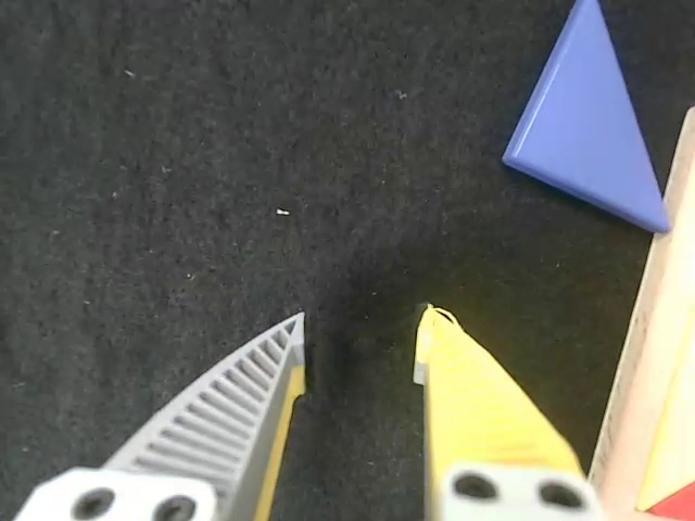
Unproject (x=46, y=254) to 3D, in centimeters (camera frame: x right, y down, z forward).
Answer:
(-8.0, 0.0, 13.7)

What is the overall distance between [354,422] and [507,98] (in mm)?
100

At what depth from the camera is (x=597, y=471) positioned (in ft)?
0.453

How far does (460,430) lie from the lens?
8.9cm

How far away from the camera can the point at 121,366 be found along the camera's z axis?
140 mm

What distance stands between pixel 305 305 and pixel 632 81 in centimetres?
10.8

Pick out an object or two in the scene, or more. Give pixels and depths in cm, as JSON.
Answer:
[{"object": "violet-blue triangle", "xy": [591, 131], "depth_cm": 13.1}]

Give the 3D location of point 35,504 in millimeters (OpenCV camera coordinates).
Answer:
(-41, 34, 68)

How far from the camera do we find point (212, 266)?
0.138 metres

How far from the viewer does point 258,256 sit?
137 mm

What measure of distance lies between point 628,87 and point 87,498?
154 mm

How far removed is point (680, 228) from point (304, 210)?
102mm

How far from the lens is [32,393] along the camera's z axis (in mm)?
140

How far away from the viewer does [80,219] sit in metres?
0.136

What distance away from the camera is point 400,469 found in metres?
0.142
